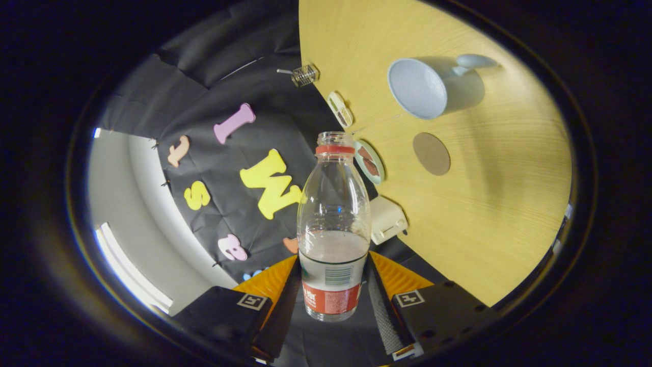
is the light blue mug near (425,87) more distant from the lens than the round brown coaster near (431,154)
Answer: nope
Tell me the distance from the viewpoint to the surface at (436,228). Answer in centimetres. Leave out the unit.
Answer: 41.3
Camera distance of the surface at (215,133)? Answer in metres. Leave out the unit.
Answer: 0.819
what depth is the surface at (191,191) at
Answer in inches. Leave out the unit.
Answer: 36.0
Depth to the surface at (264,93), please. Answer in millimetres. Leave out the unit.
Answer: 773
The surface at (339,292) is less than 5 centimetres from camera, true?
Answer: nope
